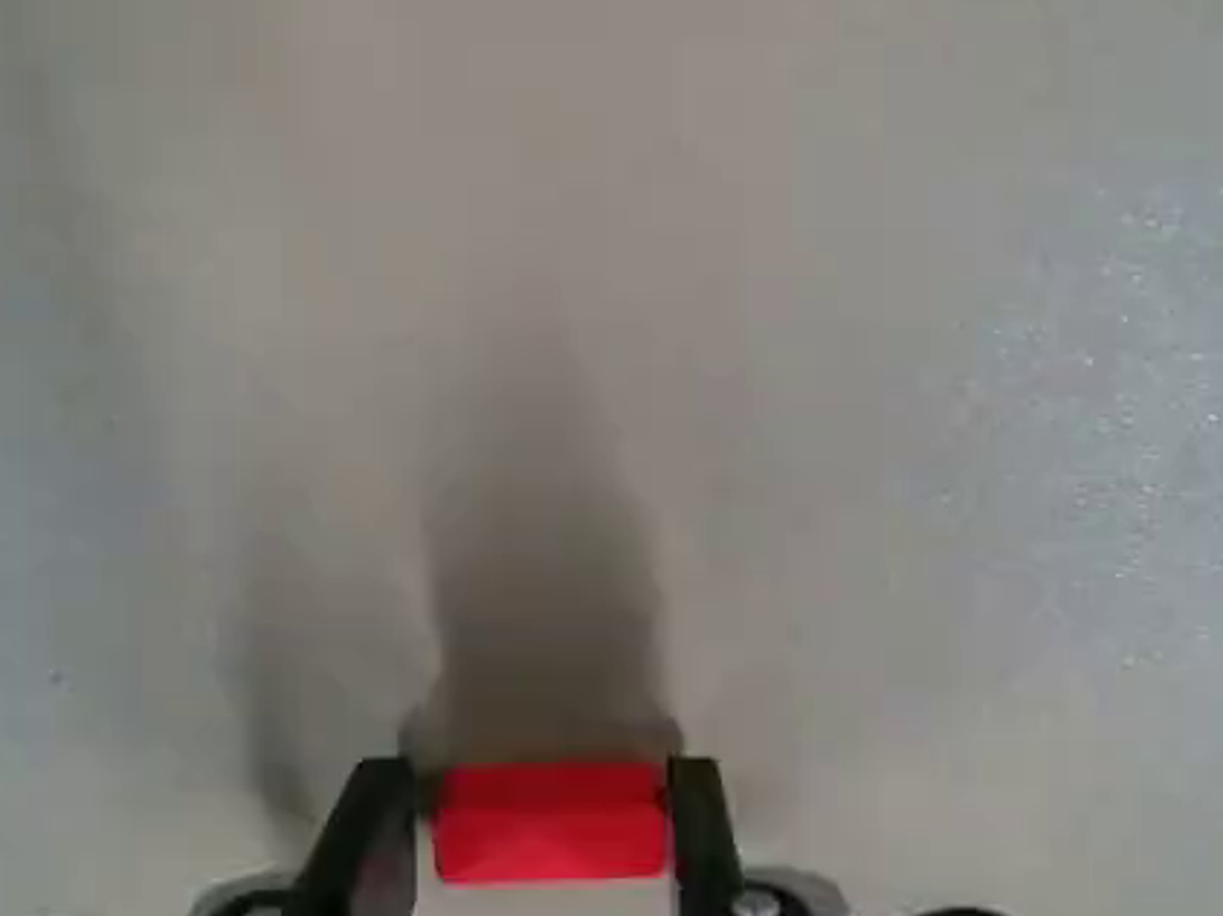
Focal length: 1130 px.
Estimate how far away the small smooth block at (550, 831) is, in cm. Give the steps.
True size ≈ 1.6 cm
Endpoints: (548, 764), (552, 886)
Size in the image = √((552 - 548)² + (886 - 764)²) = 122 px
Distance = focal length · true size / size in the image = 1130 · 1.6 / 122 = 14.8 cm
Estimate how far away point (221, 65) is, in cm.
14.0
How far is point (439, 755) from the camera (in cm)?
16.0
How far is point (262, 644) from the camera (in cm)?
15.6
